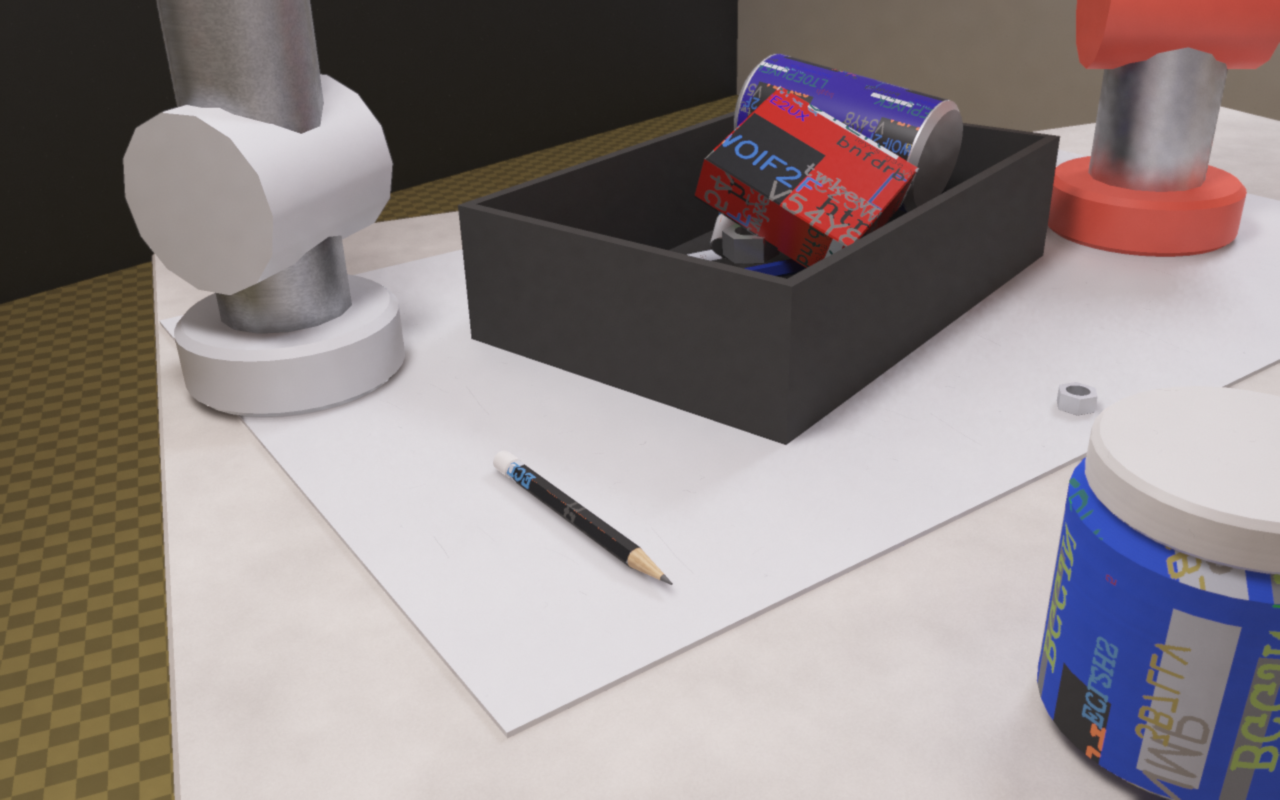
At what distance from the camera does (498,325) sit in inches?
23.44

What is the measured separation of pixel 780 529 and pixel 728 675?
3.36 inches

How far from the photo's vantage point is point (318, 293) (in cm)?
54.1

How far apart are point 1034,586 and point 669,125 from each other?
395.7cm

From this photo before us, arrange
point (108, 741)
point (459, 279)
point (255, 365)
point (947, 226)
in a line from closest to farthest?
point (255, 365), point (947, 226), point (459, 279), point (108, 741)

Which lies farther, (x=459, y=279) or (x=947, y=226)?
(x=459, y=279)

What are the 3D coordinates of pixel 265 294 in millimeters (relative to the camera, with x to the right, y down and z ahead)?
(-175, -49, 531)

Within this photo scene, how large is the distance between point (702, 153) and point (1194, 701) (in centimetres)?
50.1

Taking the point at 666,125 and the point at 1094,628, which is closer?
the point at 1094,628

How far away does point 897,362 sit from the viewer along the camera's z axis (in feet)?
1.881

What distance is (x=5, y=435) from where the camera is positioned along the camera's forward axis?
214.6 cm

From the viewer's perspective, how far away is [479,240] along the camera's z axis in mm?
580

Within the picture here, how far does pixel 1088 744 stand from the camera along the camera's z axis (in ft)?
1.068

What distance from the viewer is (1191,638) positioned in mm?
290

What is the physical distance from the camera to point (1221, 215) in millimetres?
690

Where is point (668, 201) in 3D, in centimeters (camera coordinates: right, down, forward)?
(1.8, -12.5, 71.1)

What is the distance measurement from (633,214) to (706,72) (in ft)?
13.036
